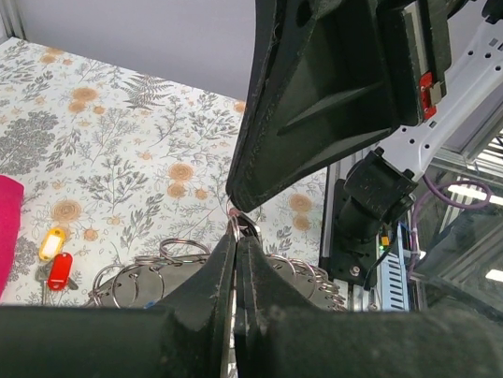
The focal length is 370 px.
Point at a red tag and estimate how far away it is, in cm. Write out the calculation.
Position in the image: (61, 266)
Edges: (54, 290), (65, 253)
Size in pixels = sqrt((65 - 54)^2 + (290 - 253)^2) = 39 px
Physical size: about 4.6 cm
Distance from the camera = focal length * physical size / size in pixels = 370 * 4.6 / 39 = 43.6 cm
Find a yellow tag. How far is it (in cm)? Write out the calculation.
Position in the image: (52, 242)
Edges: (45, 260), (59, 228)
Size in pixels = sqrt((59 - 45)^2 + (260 - 228)^2) = 35 px
Physical size: about 4.7 cm
Distance from the camera = focal length * physical size / size in pixels = 370 * 4.7 / 35 = 49.7 cm
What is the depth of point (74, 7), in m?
0.742
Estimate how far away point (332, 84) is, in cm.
15.6
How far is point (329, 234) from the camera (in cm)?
56.4
